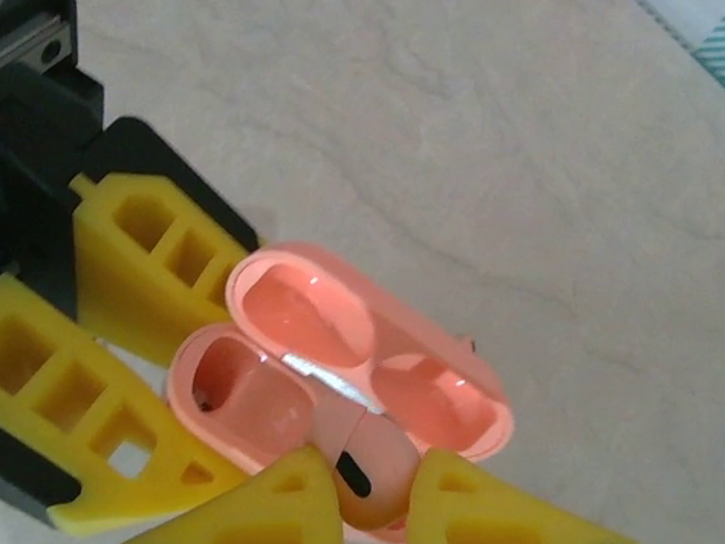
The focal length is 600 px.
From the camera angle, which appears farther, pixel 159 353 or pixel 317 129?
pixel 317 129

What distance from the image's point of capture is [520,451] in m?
0.381

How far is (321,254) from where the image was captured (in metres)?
0.109

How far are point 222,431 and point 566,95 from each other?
1.590 feet

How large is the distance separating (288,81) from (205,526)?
1.503 ft

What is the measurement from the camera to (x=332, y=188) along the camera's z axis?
0.449m

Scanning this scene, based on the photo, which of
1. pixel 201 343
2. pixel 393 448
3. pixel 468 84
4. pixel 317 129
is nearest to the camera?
pixel 393 448

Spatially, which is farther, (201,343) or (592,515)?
(592,515)

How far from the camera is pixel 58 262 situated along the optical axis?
125 millimetres

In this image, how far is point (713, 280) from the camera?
0.448 metres

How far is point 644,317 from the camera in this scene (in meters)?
0.429

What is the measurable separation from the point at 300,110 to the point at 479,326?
0.720 feet

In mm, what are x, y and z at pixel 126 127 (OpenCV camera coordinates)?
(-47, -29, 118)

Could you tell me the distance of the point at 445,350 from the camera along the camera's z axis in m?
0.110

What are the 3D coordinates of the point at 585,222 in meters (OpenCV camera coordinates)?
(0.171, -0.038, 0.459)

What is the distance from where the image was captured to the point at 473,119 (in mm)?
490

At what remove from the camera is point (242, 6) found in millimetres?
518

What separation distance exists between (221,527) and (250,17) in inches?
20.26

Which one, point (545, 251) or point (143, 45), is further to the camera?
point (143, 45)

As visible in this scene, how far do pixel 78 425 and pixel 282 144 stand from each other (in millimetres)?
381

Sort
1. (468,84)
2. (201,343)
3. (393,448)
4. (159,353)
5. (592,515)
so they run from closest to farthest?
1. (393,448)
2. (201,343)
3. (159,353)
4. (592,515)
5. (468,84)

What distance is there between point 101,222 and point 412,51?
17.82 inches

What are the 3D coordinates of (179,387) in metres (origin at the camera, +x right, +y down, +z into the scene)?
(-0.033, 0.021, 0.108)
